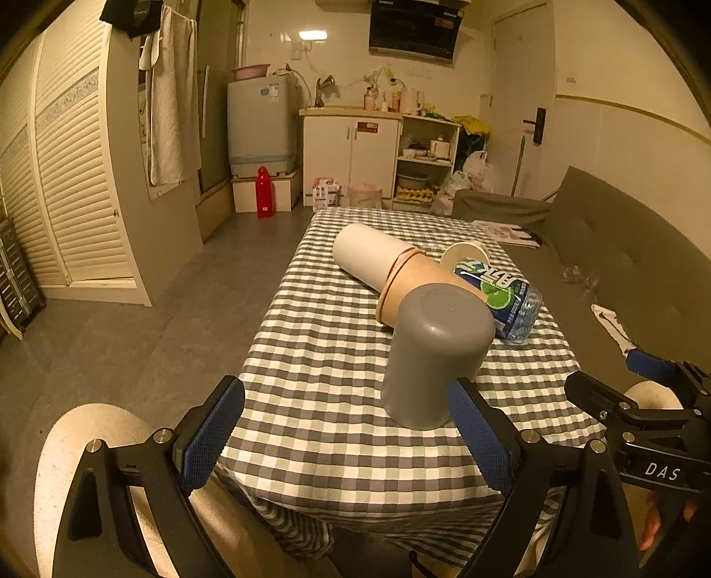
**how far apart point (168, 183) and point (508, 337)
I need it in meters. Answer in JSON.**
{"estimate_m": 1.421}

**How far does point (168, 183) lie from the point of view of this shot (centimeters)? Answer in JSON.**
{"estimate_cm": 102.5}

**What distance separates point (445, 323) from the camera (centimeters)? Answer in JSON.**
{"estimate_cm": 15.4}

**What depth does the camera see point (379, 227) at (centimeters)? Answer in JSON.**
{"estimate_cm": 52.2}

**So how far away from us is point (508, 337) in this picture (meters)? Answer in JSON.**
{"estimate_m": 0.269}

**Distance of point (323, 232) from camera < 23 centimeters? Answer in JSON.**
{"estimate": false}

